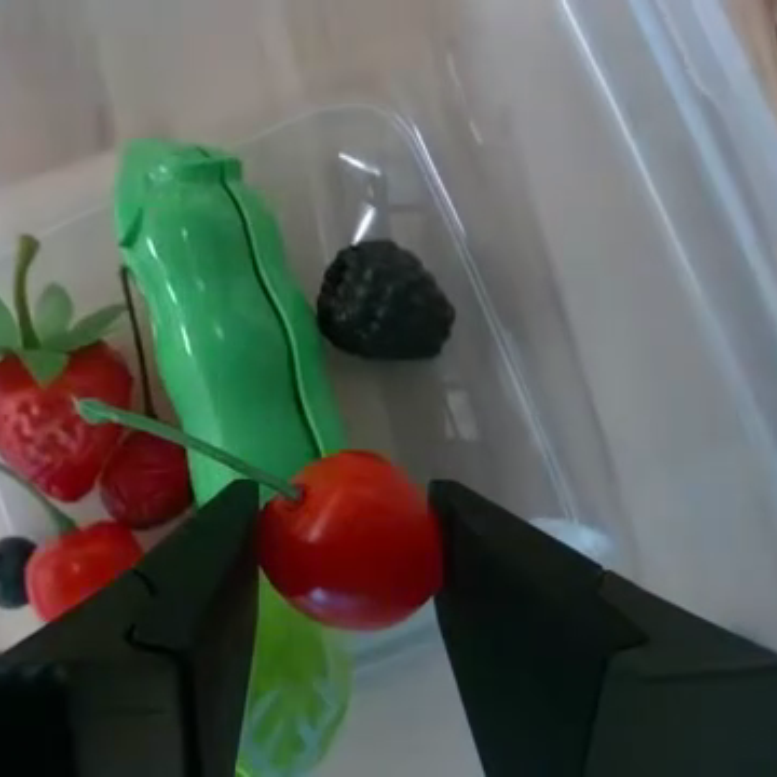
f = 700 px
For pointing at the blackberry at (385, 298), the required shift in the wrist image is up.
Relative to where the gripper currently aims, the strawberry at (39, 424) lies 5.8 cm left and 0.5 cm up.
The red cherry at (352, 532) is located 1.7 cm from the end effector's fingertips.
